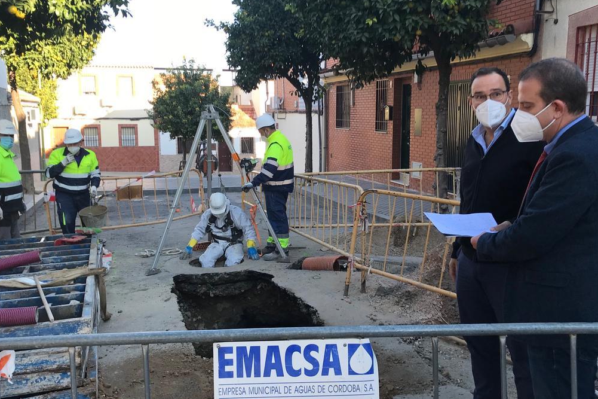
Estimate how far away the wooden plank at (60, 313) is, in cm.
355.5
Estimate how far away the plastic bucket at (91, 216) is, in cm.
671.1
